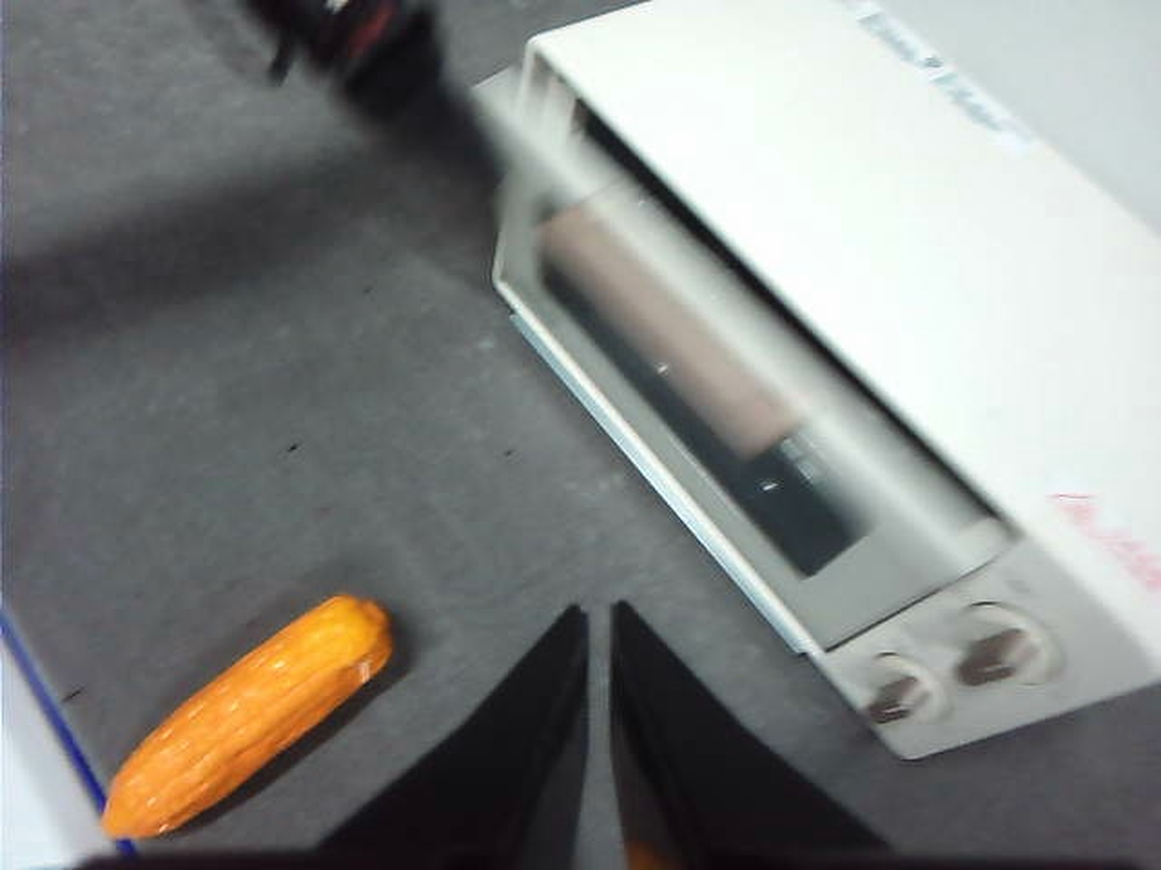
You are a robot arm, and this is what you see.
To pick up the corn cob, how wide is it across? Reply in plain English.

It measures about 0.043 m.

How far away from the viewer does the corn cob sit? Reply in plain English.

0.347 m.

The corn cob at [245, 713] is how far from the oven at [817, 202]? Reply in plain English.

0.327 m or so.

